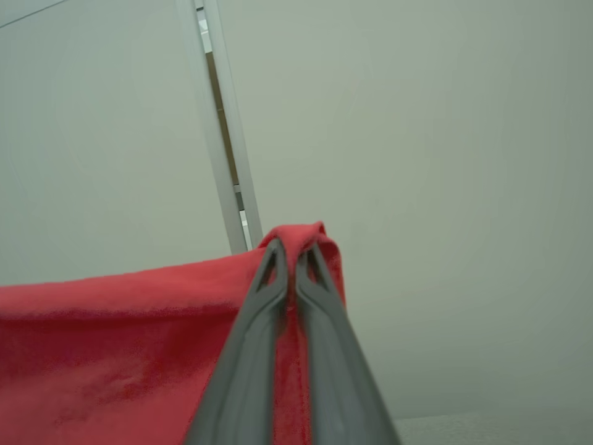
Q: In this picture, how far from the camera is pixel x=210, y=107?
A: 66.8 centimetres
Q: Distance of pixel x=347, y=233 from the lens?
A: 69.1 centimetres
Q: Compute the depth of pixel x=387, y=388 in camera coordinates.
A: 73.1 centimetres
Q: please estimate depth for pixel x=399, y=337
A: 71.5 centimetres
